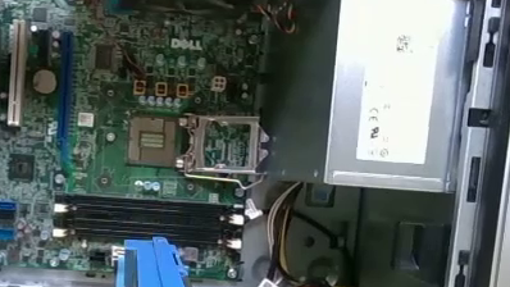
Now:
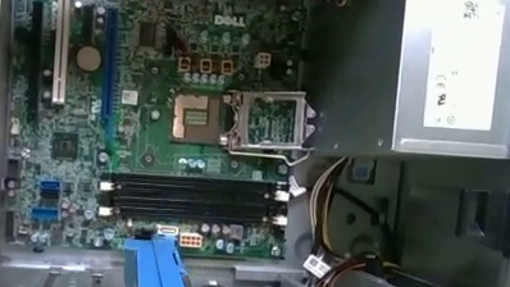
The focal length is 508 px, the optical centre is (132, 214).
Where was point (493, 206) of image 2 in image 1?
[428, 240]
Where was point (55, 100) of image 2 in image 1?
[11, 122]
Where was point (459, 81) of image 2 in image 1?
[392, 114]
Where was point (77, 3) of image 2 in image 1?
[33, 27]
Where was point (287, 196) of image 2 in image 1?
[242, 220]
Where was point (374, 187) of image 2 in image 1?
[334, 210]
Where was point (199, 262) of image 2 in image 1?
hidden
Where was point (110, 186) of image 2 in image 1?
[64, 208]
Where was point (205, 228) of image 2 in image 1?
hidden
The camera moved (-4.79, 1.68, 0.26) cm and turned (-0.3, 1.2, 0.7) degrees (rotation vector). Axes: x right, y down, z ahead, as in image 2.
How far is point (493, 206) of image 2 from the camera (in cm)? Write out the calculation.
In image 1: (428, 240)
Lens distortion: too large to triangulate
Estimated depth ≈ 31.2 cm
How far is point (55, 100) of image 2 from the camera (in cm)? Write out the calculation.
In image 1: (11, 122)
Lens distortion: small
Without the rotation = (11, 122) rotated by (0.3, -1.2, -0.7) degrees = (-2, 120)
Shift in x = -2 - 55 = -57 px
Pixels from centre = -2 - 132 = -134 px
Depth = (focal length × move right - pixels from centre × move ahead) / shift = (508 × (-4.79) - (-134) × 0.26) / (-57) = (-2433.32 - (-34.84)) / (-57) = -2398.48 / (-57) = 42.1 cm
